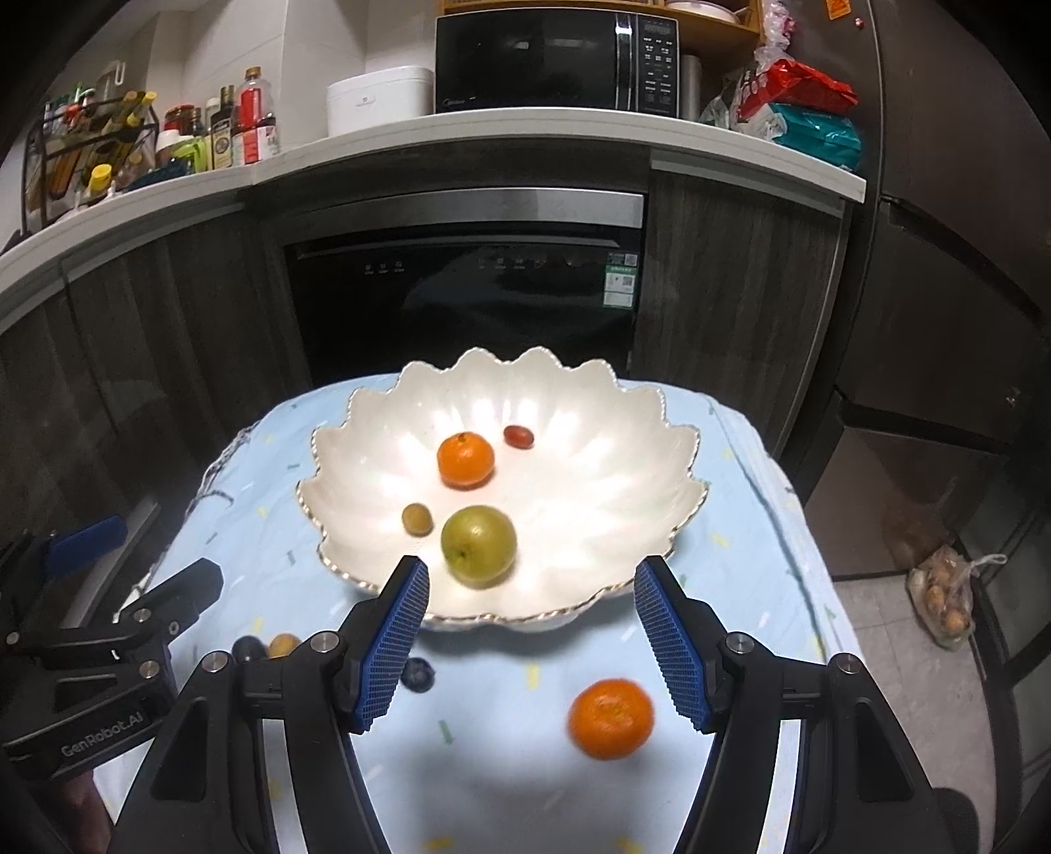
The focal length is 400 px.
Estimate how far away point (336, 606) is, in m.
0.237
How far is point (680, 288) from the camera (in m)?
0.527
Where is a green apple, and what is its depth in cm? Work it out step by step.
Location: (479, 544)
Edges: (464, 508), (495, 580)
Apparent size = √((495 - 464)² + (580 - 508)²) = 78 px
Physical size ≈ 4.8 cm
Distance = focal length · physical size / apparent size = 400 · 4.8 / 78 = 24.6 cm
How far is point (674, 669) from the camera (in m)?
0.079
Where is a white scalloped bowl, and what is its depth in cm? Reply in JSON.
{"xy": [603, 491], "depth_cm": 31.9}
